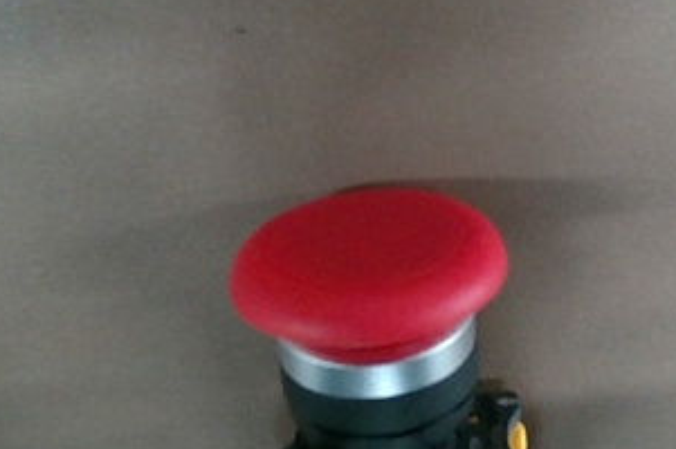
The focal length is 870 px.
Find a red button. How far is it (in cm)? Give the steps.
Position in the image: (360, 277)
Opposite edges: (232, 276), (504, 276)
Apparent size = 504 - 232 = 272 px
Physical size: about 3.9 cm
Distance from the camera = focal length * physical size / apparent size = 870 * 3.9 / 272 = 12.5 cm
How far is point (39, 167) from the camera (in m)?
0.141
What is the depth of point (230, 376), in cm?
15.5
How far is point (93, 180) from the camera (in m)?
0.142
